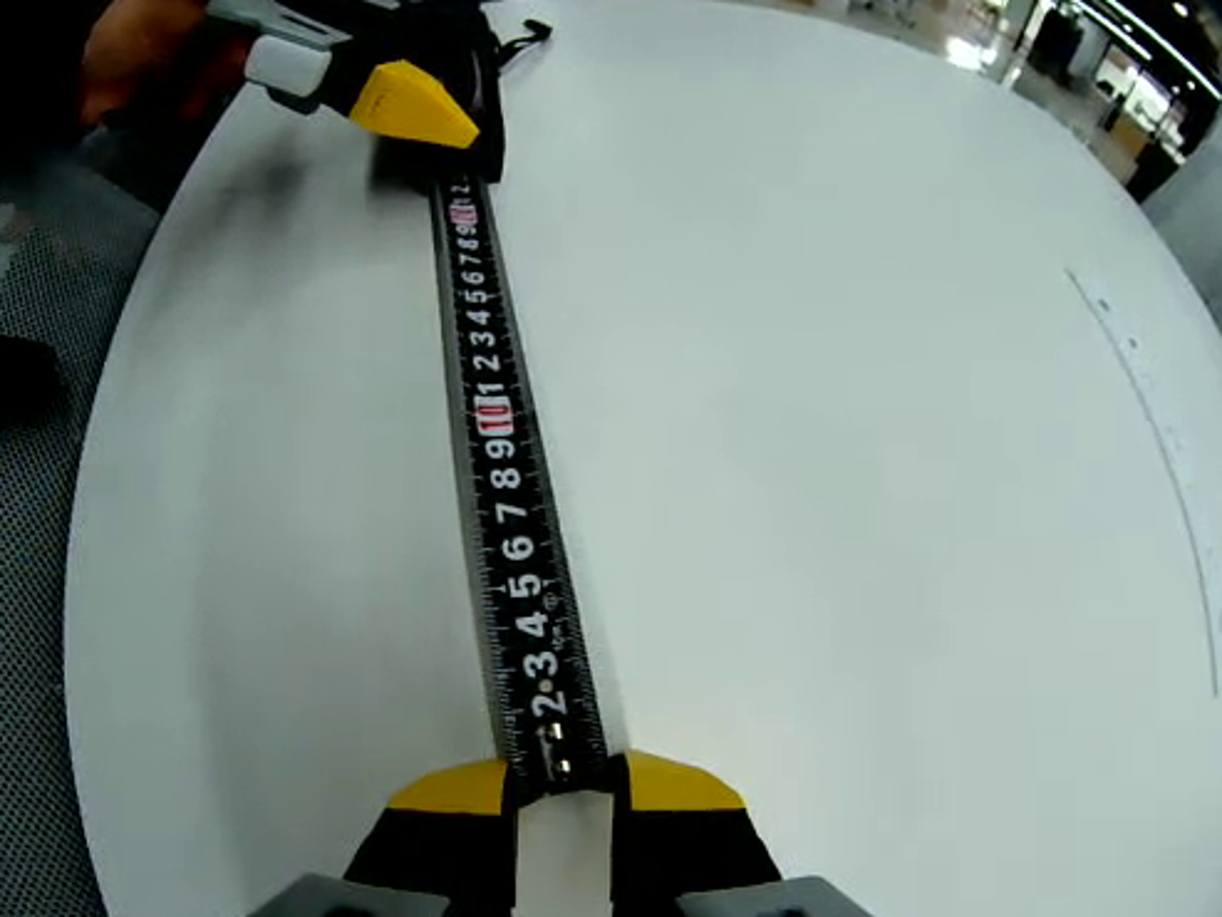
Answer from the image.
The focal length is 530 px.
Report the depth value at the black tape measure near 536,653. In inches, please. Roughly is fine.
4 in.

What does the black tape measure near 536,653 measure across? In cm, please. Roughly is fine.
2 cm.

